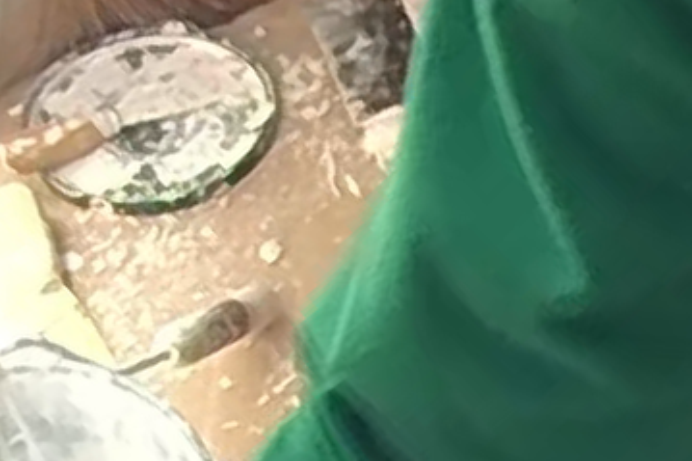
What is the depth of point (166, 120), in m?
0.894
